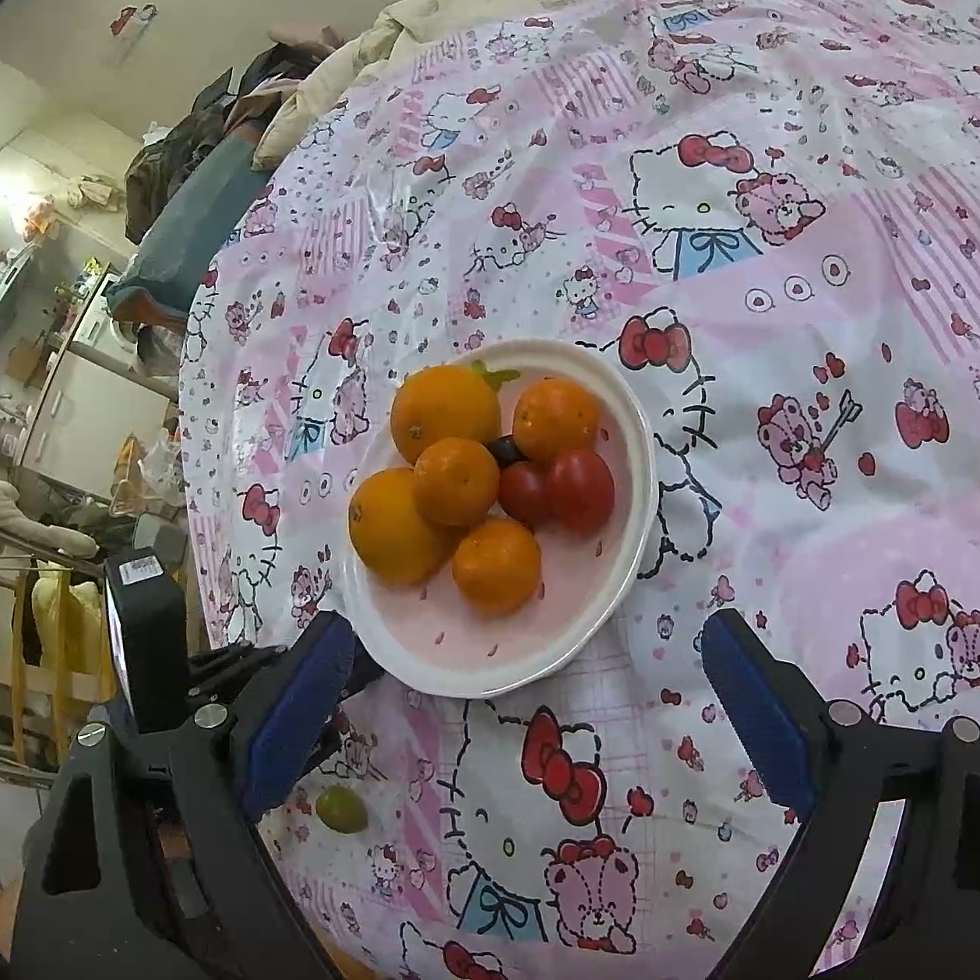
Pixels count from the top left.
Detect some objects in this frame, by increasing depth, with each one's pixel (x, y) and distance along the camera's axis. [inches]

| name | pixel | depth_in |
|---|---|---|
| red tomato | [579, 484] | 8.5 |
| orange fruit | [496, 567] | 8.6 |
| orange fruit | [552, 417] | 8.9 |
| orange fruit | [456, 480] | 8.9 |
| green lime | [337, 807] | 9.0 |
| red tomato | [523, 495] | 9.2 |
| orange fruit | [388, 533] | 9.4 |
| orange fruit | [435, 403] | 9.8 |
| white plate | [428, 637] | 9.8 |

